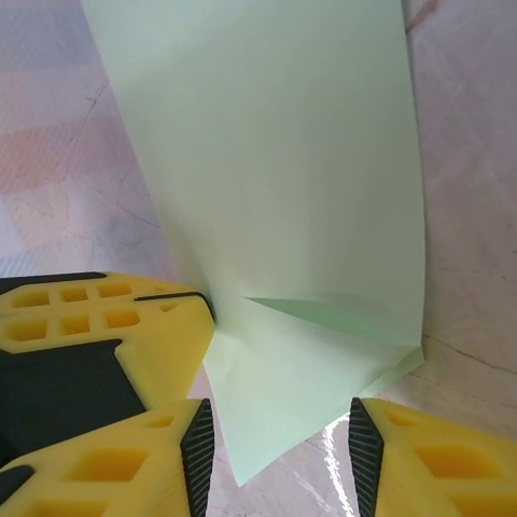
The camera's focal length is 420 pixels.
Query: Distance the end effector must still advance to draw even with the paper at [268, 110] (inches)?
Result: About 1.2 inches along the axis.
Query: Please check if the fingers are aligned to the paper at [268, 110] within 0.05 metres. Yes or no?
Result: no
